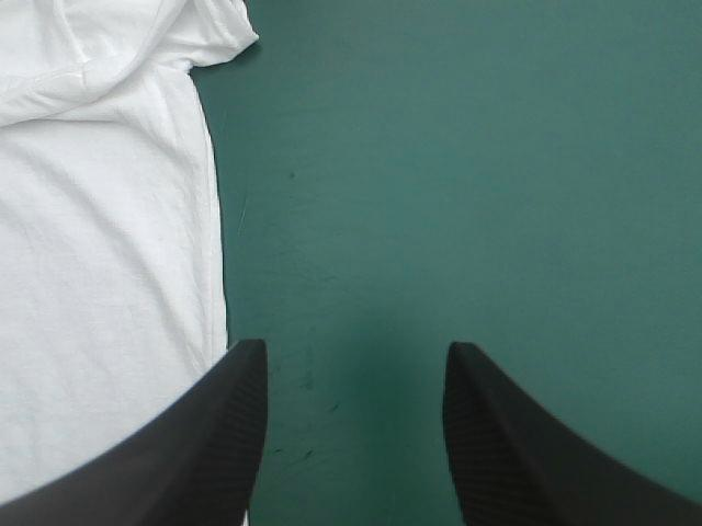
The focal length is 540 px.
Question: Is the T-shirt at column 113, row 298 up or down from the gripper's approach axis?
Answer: It's down in the gripper's frame.

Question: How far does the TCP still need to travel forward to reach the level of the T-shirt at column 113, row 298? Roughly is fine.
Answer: The T-shirt at column 113, row 298: 22 cm.

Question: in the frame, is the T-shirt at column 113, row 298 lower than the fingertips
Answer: No.

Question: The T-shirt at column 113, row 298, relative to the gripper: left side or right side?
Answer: Hmm, left.

